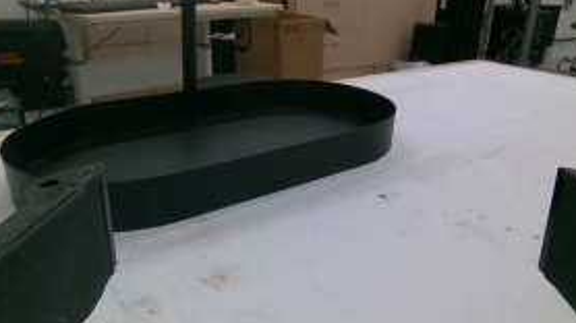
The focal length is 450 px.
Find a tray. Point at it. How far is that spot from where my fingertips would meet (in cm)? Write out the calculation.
Where the fingertips would meet: at (320, 189), depth ≈ 11.4 cm
Tray: at (199, 145), depth ≈ 36.3 cm
Forward = object depth - fingertip depth = 36.3 - 11.4 = 24.9 cm
Right of the fingertips ≈ -7.6 cm
Down from the fingertips ≈ -1.8 cm
Distance = √(forward² + right² + down²) = √(24.9² + (-7.6)² + (-1.8)²) = 26.1 cm
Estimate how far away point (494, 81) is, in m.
0.599
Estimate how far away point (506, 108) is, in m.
0.484
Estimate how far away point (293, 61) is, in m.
2.300
